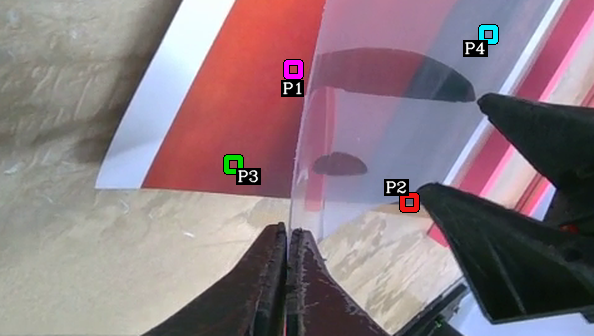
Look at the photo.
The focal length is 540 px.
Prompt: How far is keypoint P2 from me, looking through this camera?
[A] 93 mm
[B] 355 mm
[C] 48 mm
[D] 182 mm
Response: [B] 355 mm

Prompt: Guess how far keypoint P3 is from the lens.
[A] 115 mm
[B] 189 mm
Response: [B] 189 mm

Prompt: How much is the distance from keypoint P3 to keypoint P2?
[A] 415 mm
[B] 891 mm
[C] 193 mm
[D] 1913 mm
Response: [C] 193 mm

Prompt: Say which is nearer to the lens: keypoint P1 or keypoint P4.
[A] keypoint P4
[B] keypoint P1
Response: [B] keypoint P1

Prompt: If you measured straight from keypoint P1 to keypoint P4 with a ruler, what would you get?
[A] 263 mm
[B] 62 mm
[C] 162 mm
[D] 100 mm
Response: [C] 162 mm

